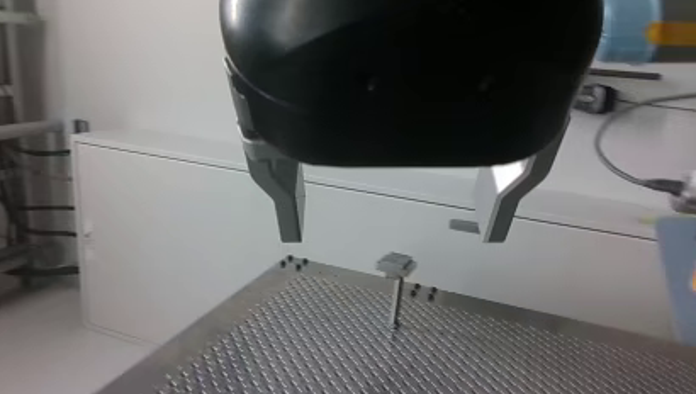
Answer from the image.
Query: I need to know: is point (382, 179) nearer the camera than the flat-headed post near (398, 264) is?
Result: no
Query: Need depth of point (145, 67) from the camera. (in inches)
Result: Maybe 72.4 in.
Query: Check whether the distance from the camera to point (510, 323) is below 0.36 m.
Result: no
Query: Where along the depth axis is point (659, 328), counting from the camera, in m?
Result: Around 1.196 m.
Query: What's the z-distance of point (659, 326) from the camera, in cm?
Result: Depth: 119.6 cm.
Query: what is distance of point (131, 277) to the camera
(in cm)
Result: It's about 174.9 cm away.
